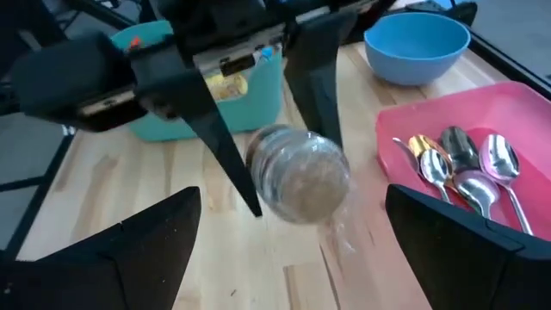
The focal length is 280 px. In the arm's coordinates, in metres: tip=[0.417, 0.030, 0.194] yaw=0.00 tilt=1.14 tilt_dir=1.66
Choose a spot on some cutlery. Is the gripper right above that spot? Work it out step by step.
Cutlery: at (500, 164)
Going straight down, the gripper lands at: (301, 200)
Gap right in the picture: about 0.215 m
Gap up in the picture: about 0.149 m
Picture right, in the arm's axes = (cos(yaw), sin(yaw)) = (cos(0.00), sin(0.00)) = (1.000, 0.000)
Picture up, in the arm's axes = (-sin(yaw), cos(yaw)) = (0.000, 1.000)
Move = gap right * picture right + gap up * picture up = 0.215 * (1.000, 0.000) + 0.149 * (0.000, 1.000) = (0.215, 0.149) m
New position = tip + move = (0.417, 0.030) + (0.215, 0.149) = (0.632, 0.179) m
Length of the move = sqrt(0.215^2 + 0.149^2) = 0.262 m
Lined up (within 0.02 m)? 0.262 >= 0.02, so no
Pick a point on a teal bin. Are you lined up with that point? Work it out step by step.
Teal bin: at (250, 112)
Going straight down, the gripper lands at: (301, 200)
Gap right in the picture: about -0.077 m
Gap up in the picture: about 0.265 m
Picture right, in the arm's axes = (cos(yaw), sin(yaw)) = (cos(0.00), sin(0.00)) = (1.000, 0.000)
Picture up, in the arm's axes = (-sin(yaw), cos(yaw)) = (0.000, 1.000)
Move = gap right * picture right + gap up * picture up = -0.077 * (1.000, 0.000) + 0.265 * (0.000, 1.000) = (-0.077, 0.265) m
New position = tip + move = (0.417, 0.030) + (-0.077, 0.265) = (0.340, 0.295) m
Length of the move = sqrt((-0.077)^2 + 0.265^2) = 0.276 m
Lined up (within 0.02 m)? 0.276 >= 0.02, so no
